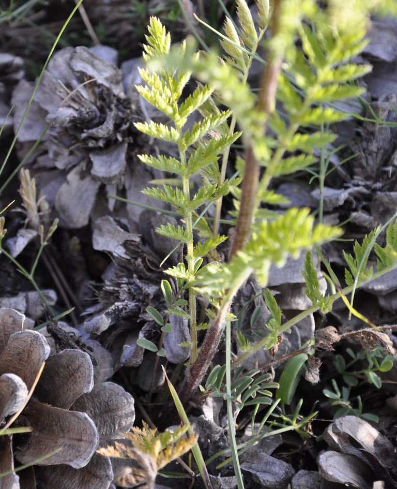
**What's the distance from my viewpoint to the spot at pixel (33, 133)? Roughly is fine. Answer in a sentence.**
I'd estimate 37 cm.

**How far would I have to move to get from the green fern-like leaf located at (315, 286) to the upright green stem located at (228, 150) in a straight line? Roughly is fine. Tell me briefly.**
About 6 cm.

**Depth to the green fern-like leaf located at (315, 286), please. Roughly is fine. Answer in a sentence.**
The camera is 25 cm from the green fern-like leaf located at (315, 286).

